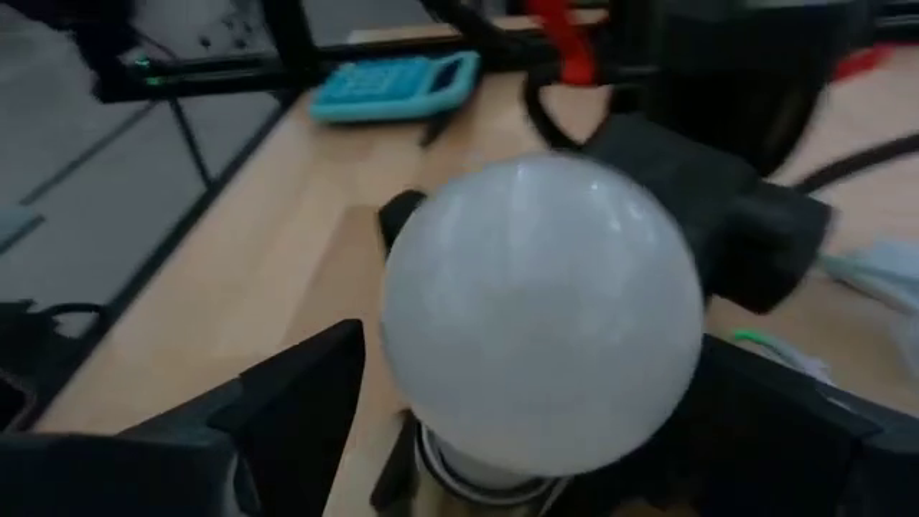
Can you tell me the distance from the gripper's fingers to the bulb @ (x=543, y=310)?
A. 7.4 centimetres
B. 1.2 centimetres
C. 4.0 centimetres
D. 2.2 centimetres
C
